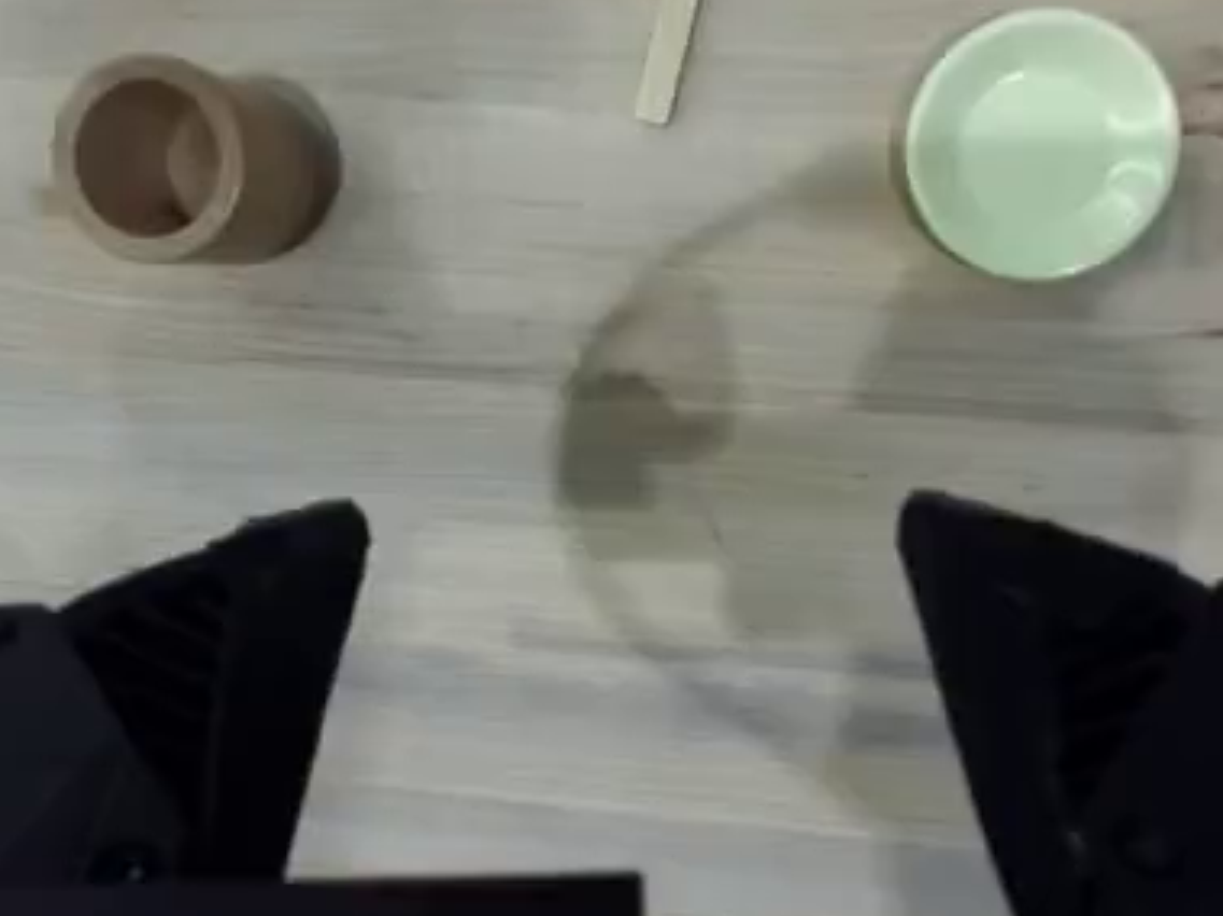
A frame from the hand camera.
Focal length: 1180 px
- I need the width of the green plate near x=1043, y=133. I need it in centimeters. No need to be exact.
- 8 cm
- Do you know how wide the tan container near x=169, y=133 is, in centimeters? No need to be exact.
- 5 cm
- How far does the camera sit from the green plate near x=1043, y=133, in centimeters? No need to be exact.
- 36 cm
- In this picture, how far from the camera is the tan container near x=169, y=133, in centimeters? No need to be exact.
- 37 cm
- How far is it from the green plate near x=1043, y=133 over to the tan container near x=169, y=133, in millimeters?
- 270 mm
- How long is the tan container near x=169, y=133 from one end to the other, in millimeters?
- 84 mm
